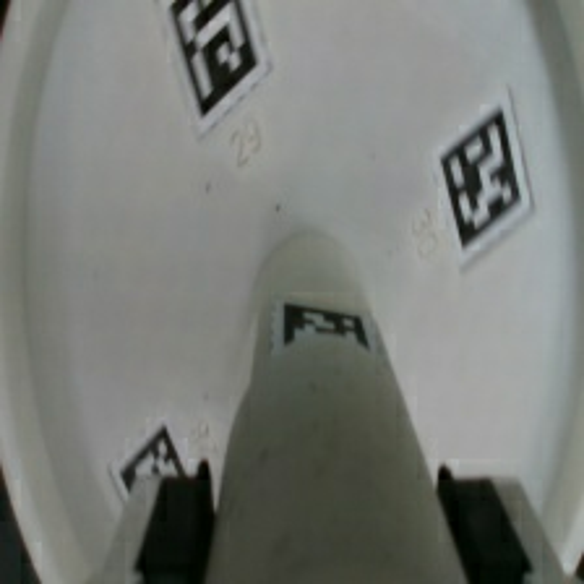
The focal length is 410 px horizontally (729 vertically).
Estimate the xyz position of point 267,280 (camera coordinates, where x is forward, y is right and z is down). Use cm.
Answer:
(13.6, -1.0, -0.1)

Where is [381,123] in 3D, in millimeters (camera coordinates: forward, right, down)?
(130, 27, -29)

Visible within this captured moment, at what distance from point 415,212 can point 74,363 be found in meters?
0.119

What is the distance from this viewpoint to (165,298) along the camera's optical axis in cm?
13.9

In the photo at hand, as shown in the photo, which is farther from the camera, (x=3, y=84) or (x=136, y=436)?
(x=136, y=436)

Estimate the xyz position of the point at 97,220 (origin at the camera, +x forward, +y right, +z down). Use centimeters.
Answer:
(13.4, -6.5, -1.2)

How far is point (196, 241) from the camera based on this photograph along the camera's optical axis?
136 millimetres

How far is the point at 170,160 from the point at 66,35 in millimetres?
36

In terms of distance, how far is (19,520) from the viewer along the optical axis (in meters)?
0.136

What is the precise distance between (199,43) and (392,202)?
0.219 feet

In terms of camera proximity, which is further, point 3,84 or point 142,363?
point 142,363

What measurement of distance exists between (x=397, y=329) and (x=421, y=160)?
33 mm

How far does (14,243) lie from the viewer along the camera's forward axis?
129mm

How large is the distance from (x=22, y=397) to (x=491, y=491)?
13.8 centimetres

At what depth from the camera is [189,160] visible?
0.132 meters

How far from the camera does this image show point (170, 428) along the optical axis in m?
0.146

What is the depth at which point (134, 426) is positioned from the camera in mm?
146

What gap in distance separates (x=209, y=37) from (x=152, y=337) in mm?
59

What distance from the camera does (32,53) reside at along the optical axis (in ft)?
0.389

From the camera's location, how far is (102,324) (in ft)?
0.459
